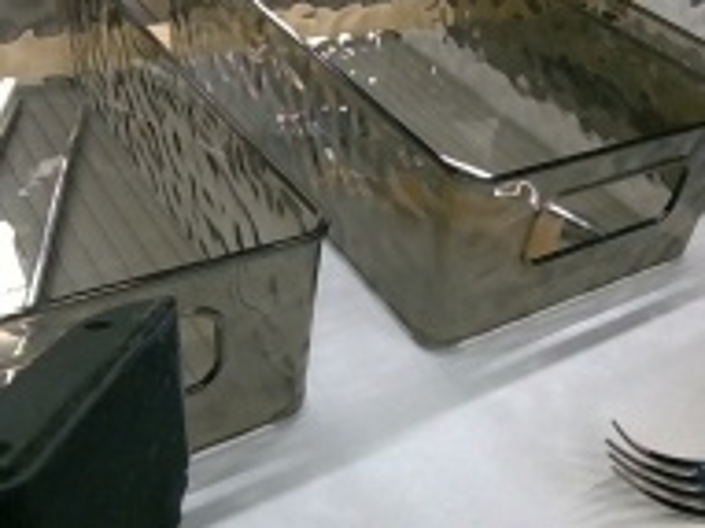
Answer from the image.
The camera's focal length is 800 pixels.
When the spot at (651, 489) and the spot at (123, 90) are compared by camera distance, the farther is the spot at (123, 90).
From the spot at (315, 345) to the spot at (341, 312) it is 0.021 m.
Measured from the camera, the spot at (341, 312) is 0.311 m away.
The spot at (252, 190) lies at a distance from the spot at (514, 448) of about 0.122 m.
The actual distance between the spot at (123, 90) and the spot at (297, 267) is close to 0.173 m.
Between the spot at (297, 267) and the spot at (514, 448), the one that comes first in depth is the spot at (297, 267).
